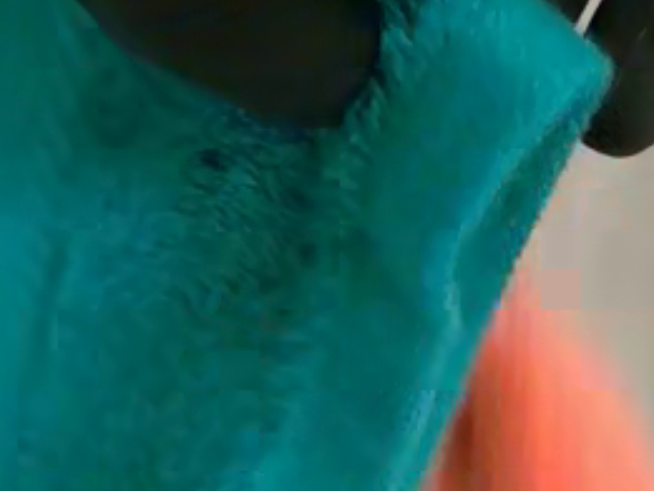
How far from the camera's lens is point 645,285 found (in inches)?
23.55

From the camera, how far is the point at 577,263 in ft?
2.023

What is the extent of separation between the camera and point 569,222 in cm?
61.3

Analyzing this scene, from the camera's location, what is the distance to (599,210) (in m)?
0.603

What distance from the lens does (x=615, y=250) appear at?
0.603 meters
